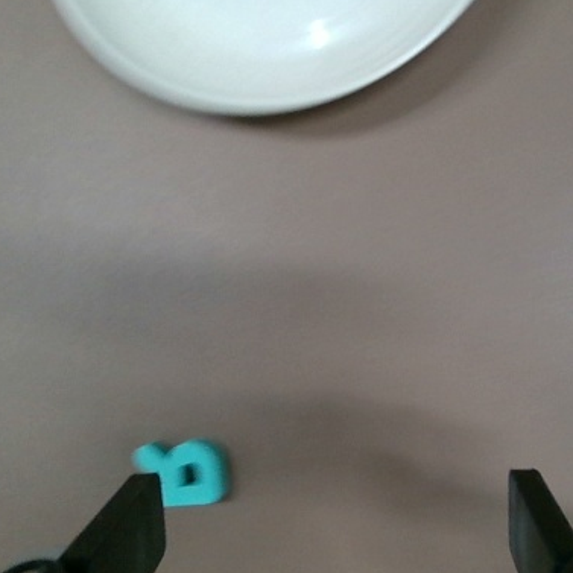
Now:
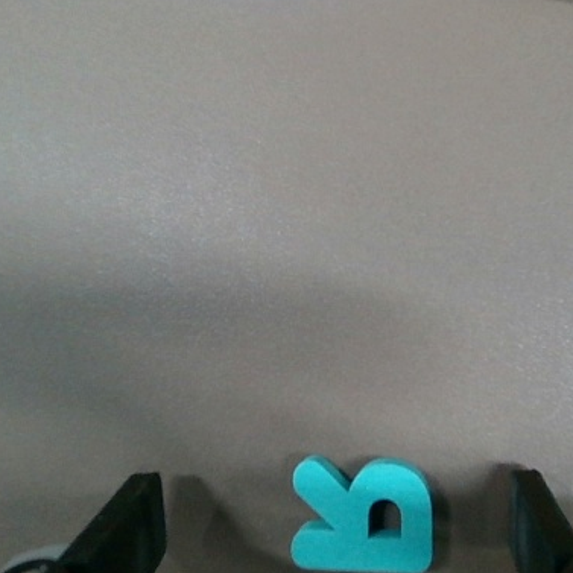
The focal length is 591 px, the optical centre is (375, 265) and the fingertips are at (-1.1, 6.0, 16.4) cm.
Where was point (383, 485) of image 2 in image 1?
[188, 455]
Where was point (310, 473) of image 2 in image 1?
[143, 453]
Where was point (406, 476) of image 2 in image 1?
[202, 447]
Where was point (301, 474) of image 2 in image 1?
[138, 455]
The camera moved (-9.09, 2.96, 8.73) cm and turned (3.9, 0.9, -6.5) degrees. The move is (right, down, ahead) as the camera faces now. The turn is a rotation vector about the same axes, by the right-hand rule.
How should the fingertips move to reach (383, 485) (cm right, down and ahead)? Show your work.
Same point in image 1: (188, 455)
Lens distortion: small
Corrected for the turn = (188, 455) rotated by (-3.9, -0.9, 6.5) degrees = (150, 478)
Disparity in x = 150 − 383 = -233 px
Pixels from centre = 150 − 375 = -225 px
Depth = (focal length × move right − pixels from centre × move ahead) ÷ disparity = (591 × (-9.09) − (-225) × 8.73) ÷ (-233) = (-5372.19 − (-1964.25)) ÷ (-233) = -3407.94 ÷ (-233) = 14.6 cm
Right of the camera = (x − centre x) × depth ÷ focal length = (383 − 375) × 14.6 ÷ 591 = 0.2 cm
Down from the camera = (y − centre y) × depth ÷ focal length = (485 − 265) × 14.6 ÷ 591 = 5.4 cm
Offset = (right, down, depth) − fingertips = (0.2, 5.4, 14.6) − (-1.1, 6.0, 16.4) = (1.3, -0.6, -1.8) cm
Would the fingertips close on that exact spot? yes
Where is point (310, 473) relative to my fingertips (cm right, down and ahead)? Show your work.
Same point in image 1: (143, 453)
Lens distortion: small
Corrected for the turn = (143, 453) rotated by (-3.9, -0.9, 6.5) degrees = (104, 471)
Disparity in x = 104 − 310 = -206 px
Pixels from centre = 104 − 375 = -271 px
Depth = (focal length × move right − pixels from centre × move ahead) ÷ disparity = (591 × (-9.09) − (-271) × 8.73) ÷ (-206) = (-5372.19 − (-2365.83)) ÷ (-206) = -3006.36 ÷ (-206) = 14.6 cm
Right of the camera = (x − centre x) × depth ÷ focal length = (310 − 375) × 14.6 ÷ 591 = -1.6 cm
Down from the camera = (y − centre y) × depth ÷ focal length = (473 − 265) × 14.6 ÷ 591 = 5.1 cm
Offset = (right, down, depth) − fingertips = (-1.6, 5.1, 14.6) − (-1.1, 6.0, 16.4) = (-0.5, -0.9, -1.8) cm
Would the fingertips close on that exact spot? maybe
